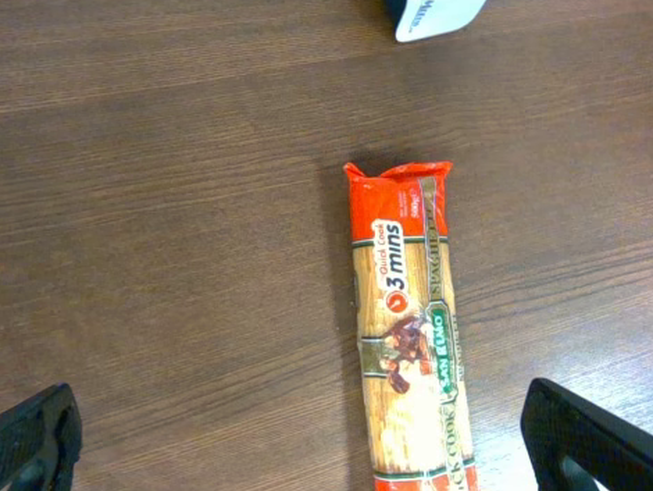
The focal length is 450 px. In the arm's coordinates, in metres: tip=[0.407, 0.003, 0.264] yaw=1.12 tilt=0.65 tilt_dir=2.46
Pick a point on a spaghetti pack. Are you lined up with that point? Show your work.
Spaghetti pack: pixel (410, 330)
Going straight down, the gripper lands at: (243, 348)
Error right in the image ≈ 0.127 m
Error up in the image ≈ 0.015 m
Image right, in the arm's axes = (cos(yaw), sin(yaw)) = (cos(1.12), sin(1.12)) = (0.436, 0.900)
Image up, in the arm's axes = (-sin(yaw), cos(yaw)) = (-0.900, 0.436)
Move = error right · image right + error up · image up = 0.127 · (0.436, 0.900) + 0.015 · (-0.900, 0.436) = (0.042, 0.121) m
New position = tip + move = (0.407, 0.003) + (0.042, 0.121) = (0.449, 0.124) m
Distance to move = √(0.042² + 0.121²) = 0.128 m
Lined up (within 0.02 m)? 0.128 ≥ 0.02, so no
